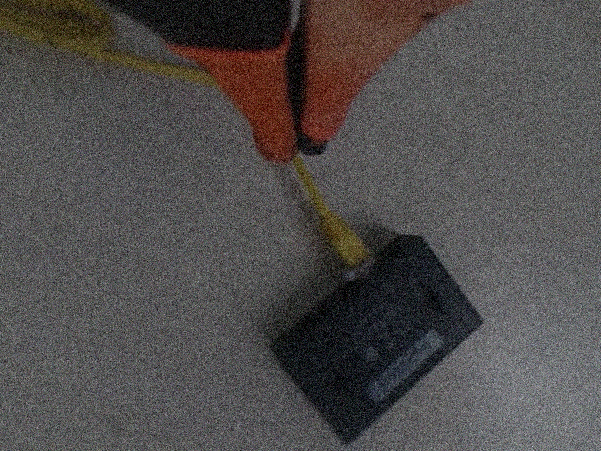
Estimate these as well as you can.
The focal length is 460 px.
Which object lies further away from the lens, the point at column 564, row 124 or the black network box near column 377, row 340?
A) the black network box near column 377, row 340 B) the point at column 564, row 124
B
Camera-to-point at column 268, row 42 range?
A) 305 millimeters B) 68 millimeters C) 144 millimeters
B
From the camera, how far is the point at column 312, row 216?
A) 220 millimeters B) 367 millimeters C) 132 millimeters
A
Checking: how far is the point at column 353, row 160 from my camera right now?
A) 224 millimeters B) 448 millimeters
A
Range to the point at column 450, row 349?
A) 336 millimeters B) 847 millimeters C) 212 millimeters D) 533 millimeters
C
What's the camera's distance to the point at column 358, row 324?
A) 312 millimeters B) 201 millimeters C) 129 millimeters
B
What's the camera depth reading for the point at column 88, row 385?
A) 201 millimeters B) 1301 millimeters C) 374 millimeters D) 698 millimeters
A
